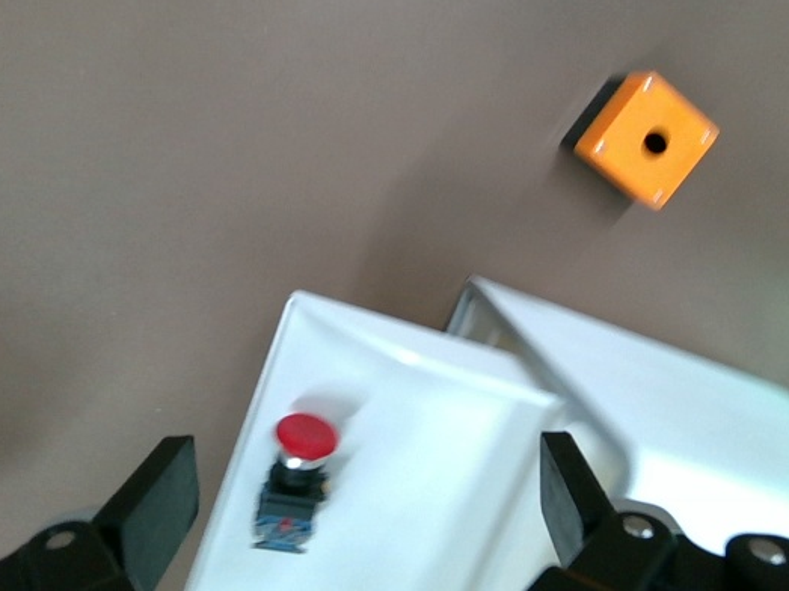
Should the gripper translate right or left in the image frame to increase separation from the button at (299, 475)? right
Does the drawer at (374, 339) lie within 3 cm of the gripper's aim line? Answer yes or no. yes
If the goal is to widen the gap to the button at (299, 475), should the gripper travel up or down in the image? up
